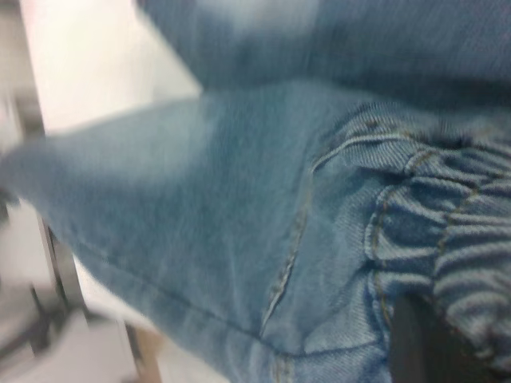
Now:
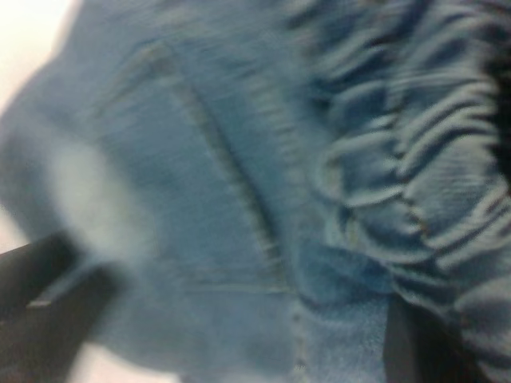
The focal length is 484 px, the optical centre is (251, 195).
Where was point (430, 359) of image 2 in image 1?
on the gripper
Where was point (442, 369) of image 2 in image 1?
on the gripper
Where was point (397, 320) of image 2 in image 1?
on the gripper
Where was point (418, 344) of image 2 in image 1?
on the gripper
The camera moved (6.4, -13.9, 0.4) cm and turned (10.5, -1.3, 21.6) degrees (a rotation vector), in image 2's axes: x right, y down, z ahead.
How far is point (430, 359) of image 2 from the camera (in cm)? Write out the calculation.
In image 1: it moves with the camera, so can't triangulate
Depth ≈ 9.1 cm
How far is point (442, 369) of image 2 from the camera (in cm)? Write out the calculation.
In image 1: it moves with the camera, so can't triangulate
Depth ≈ 8.8 cm
